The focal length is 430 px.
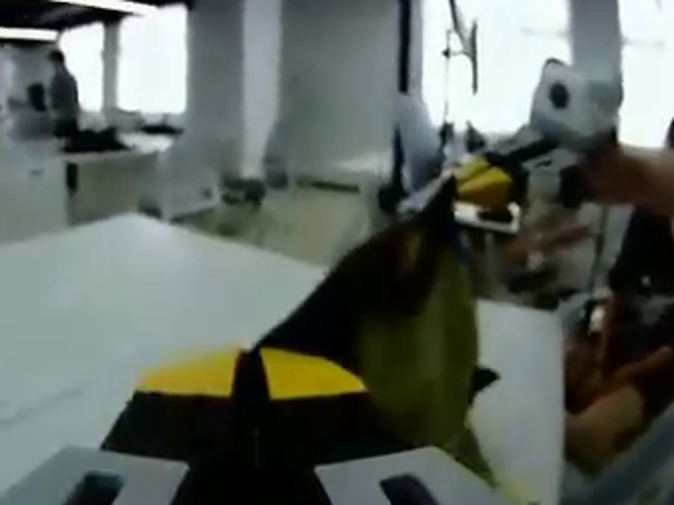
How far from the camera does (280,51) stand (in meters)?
4.368

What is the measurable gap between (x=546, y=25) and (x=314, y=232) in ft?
10.431

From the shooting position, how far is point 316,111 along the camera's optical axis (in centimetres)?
478.2

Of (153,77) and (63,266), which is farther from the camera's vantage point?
(153,77)

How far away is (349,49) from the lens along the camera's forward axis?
14.694 ft

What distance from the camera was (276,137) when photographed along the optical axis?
14.618 feet

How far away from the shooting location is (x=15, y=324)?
1.809 ft

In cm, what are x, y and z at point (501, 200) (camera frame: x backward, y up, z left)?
(-32.4, 3.6, -13.3)

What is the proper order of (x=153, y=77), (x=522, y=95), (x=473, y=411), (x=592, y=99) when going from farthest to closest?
1. (x=153, y=77)
2. (x=522, y=95)
3. (x=473, y=411)
4. (x=592, y=99)

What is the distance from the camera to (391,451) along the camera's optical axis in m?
0.076

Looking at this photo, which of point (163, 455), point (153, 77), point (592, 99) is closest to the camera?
point (163, 455)

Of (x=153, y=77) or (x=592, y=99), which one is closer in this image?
(x=592, y=99)

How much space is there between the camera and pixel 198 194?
8.595 feet

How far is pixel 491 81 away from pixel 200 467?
14.898 feet

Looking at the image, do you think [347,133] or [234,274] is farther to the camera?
[347,133]

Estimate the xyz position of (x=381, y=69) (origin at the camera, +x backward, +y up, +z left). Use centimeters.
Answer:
(-443.2, 199.1, -55.2)

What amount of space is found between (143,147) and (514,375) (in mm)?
2728

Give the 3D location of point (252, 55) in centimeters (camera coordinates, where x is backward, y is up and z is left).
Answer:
(-399.9, 202.3, 83.0)

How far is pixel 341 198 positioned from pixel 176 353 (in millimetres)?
4239

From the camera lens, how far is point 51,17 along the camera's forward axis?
461.9 cm

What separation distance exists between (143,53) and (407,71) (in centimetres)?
530.5

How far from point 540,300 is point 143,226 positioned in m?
1.527

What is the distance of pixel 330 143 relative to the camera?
4825mm
